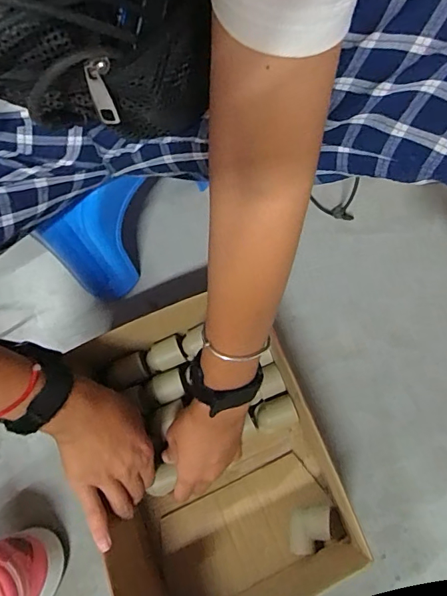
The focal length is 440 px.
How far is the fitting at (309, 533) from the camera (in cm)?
48.9
